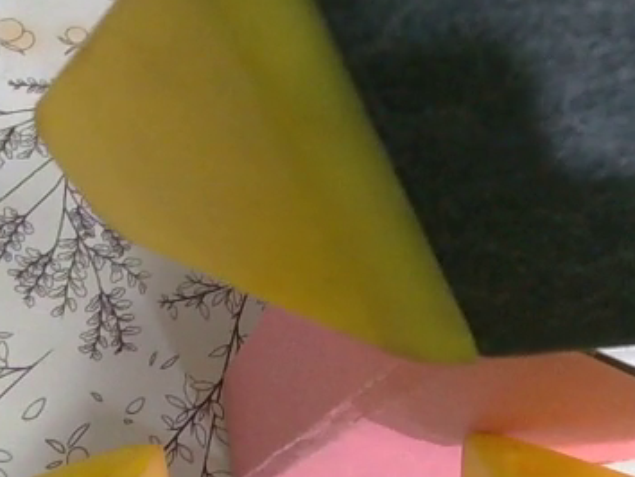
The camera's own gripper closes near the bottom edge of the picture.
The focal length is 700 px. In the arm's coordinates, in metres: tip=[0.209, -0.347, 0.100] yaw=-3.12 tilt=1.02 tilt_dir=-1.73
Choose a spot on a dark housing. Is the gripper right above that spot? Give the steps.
Dark housing: pixel (580, 54)
Spot straight below the gripper: (311, 471)
Gap right in the image ≈ -0.005 m, ignoring height (the point only appears right of the landing spot because of the viewpoint)
Gap up in the image ≈ 0.008 m
Image right, in the arm's axes = (cos(yaw), sin(yaw)) = (cos(-3.12), sin(-3.12)) = (-1.000, -0.022)
Image up, in the arm's axes = (-sin(yaw), cos(yaw)) = (0.022, -1.000)
Move = gap right · image right + gap up · image up = -0.005 · (-1.000, -0.022) + 0.008 · (0.022, -1.000) = (0.005, -0.008) m
Goal = tip + move = (0.209, -0.347) + (0.005, -0.008) = (0.214, -0.355) m
Length of the move = √(0.005² + (-0.008)²) = 0.009 m
Lined up (within 0.02 m)? 0.009 < 0.02, so yes
